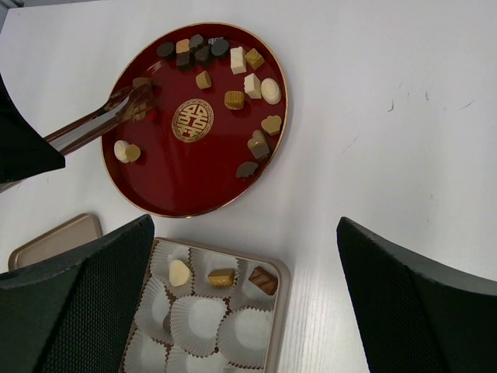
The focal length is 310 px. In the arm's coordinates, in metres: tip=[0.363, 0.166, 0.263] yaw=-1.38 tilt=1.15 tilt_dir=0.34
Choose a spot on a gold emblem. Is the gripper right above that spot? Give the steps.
Gold emblem: at (194, 116)
Going straight down, the gripper lands at: (309, 248)
Gap right in the image ≈ -0.162 m
Gap up in the image ≈ 0.196 m
Image right, in the arm's axes = (cos(yaw), sin(yaw)) = (cos(-1.38), sin(-1.38)) = (0.190, -0.982)
Image up, in the arm's axes = (-sin(yaw), cos(yaw)) = (0.982, 0.190)
Move = gap right * image right + gap up * image up = -0.162 * (0.190, -0.982) + 0.196 * (0.982, 0.190) = (0.162, 0.196) m
Goal = tip + move = (0.363, 0.166) + (0.162, 0.196) = (0.525, 0.362) m
Distance to move = sqrt(0.162^2 + 0.196^2) = 0.254 m
Lined up (within 0.02 m)? 0.254 >= 0.02, so no
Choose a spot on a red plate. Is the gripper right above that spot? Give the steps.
Red plate: at (180, 179)
Going straight down, the gripper lands at: (309, 248)
Gap right in the image ≈ -0.181 m
Gap up in the image ≈ 0.101 m
Image right, in the arm's axes = (cos(yaw), sin(yaw)) = (cos(-1.38), sin(-1.38)) = (0.190, -0.982)
Image up, in the arm's axes = (-sin(yaw), cos(yaw)) = (0.982, 0.190)
Move = gap right * image right + gap up * image up = -0.181 * (0.190, -0.982) + 0.101 * (0.982, 0.190) = (0.065, 0.197) m
Goal = tip + move = (0.363, 0.166) + (0.065, 0.197) = (0.428, 0.363) m
Distance to move = sqrt(0.065^2 + 0.197^2) = 0.207 m
Lined up (within 0.02 m)? 0.207 >= 0.02, so no
